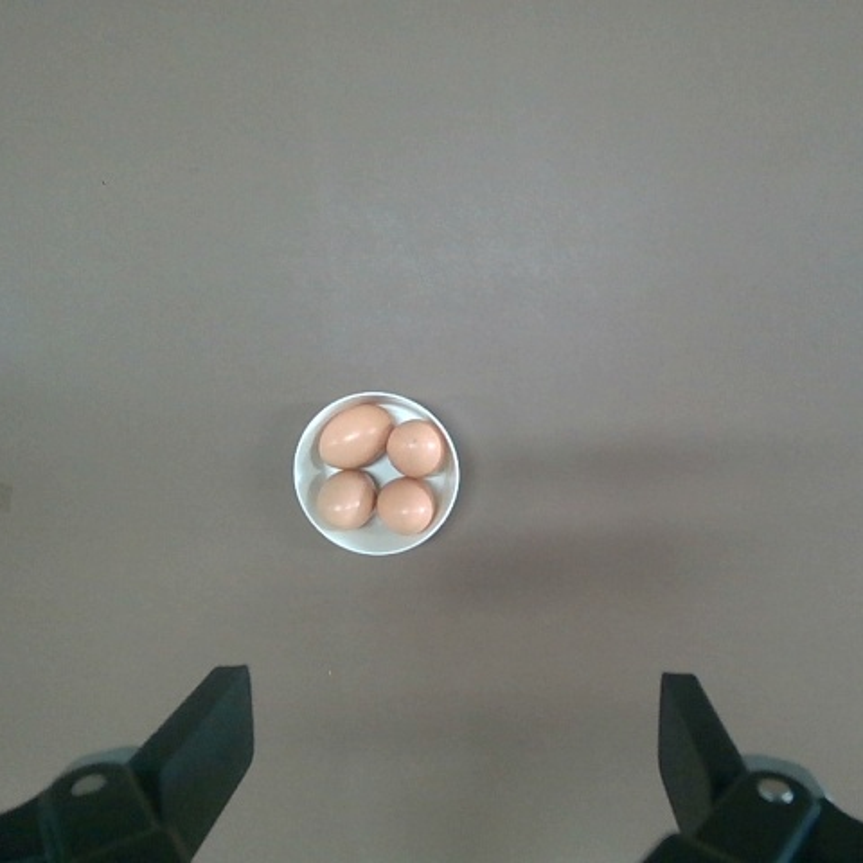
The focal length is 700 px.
quick q: the topmost egg at (353, 439) or the bowl at (373, 538), which is smaller in real life?
Answer:
topmost egg
Hey, the place where the bowl at (373, 538) is: how would the topmost egg at (353, 439) have to move to get there, in the camera's left/right, up/down and forward/back? (Unit: inches)
Answer:
0.5 to the right; 2.9 down; 0.5 forward
